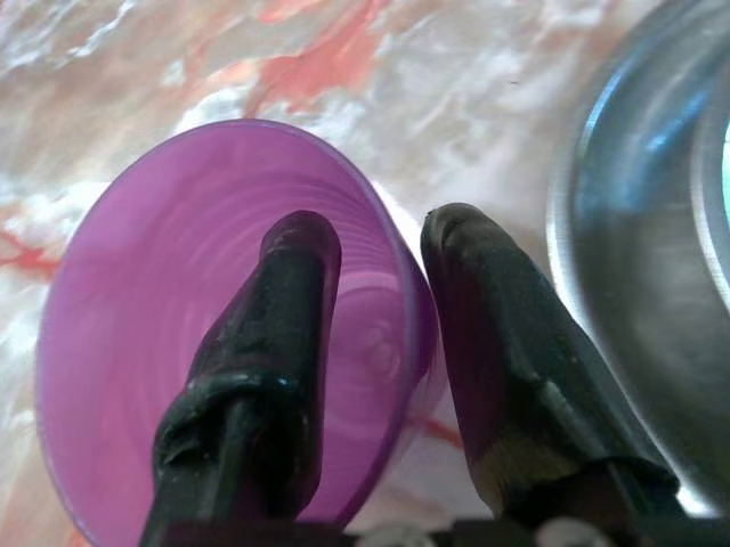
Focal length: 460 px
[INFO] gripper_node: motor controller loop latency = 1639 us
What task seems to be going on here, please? The gripper seems to be grasping a cup by its rim.
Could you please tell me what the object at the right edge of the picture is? A round, shiny metal dish
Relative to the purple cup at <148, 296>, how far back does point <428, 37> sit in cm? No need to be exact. ~7 cm
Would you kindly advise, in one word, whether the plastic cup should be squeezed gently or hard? Gently
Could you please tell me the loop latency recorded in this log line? 1639 us
